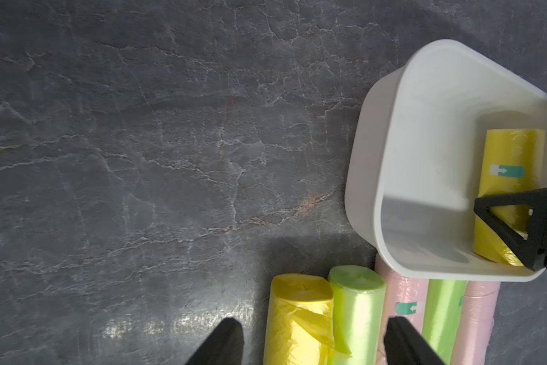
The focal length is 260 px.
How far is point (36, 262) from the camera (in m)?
0.160
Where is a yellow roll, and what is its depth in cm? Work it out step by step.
Position in the image: (299, 340)
Endpoints: (265, 345), (330, 350)
Span in the image = sqrt((330 - 265)^2 + (350 - 345)^2) = 65 px
Actual span ≈ 4.9 cm
Distance from the camera = focal length * actual span / span in the image = 260 * 4.9 / 65 = 19.6 cm
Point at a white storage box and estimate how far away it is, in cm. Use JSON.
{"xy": [431, 108], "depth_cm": 26.0}
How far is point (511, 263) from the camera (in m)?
0.252
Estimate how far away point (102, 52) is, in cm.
16.0
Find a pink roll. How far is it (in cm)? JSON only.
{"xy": [480, 297], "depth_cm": 27.3}
